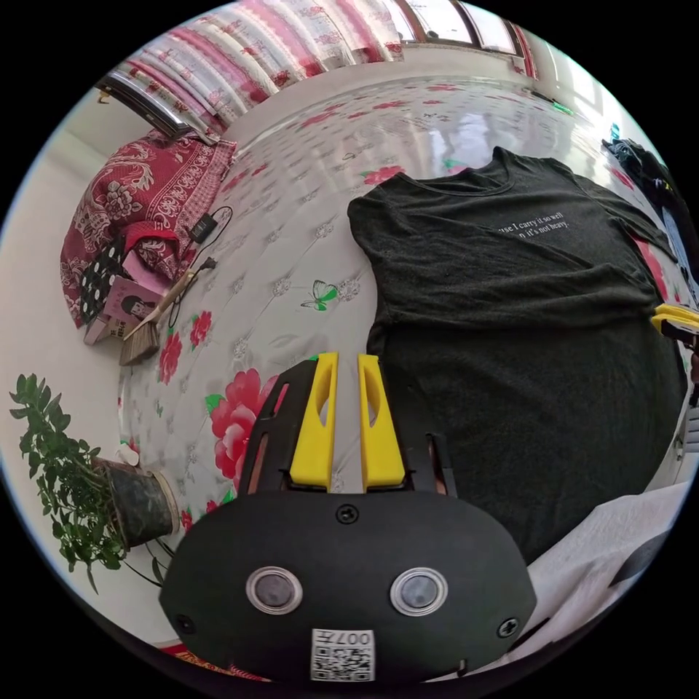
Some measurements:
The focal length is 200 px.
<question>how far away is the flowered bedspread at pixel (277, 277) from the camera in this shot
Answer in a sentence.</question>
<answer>It's 30.7 cm away.</answer>
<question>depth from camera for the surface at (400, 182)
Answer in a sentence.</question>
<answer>I'd estimate 26.5 cm.</answer>
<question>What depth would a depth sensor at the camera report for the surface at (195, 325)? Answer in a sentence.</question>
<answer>The surface at (195, 325) sits about 37.0 cm away.</answer>
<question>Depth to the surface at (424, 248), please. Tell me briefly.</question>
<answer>Maybe 22.4 cm.</answer>
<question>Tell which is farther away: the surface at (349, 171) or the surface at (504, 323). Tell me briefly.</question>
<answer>the surface at (349, 171)</answer>
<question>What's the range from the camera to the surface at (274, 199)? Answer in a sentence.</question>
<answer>The depth is 40.3 cm.</answer>
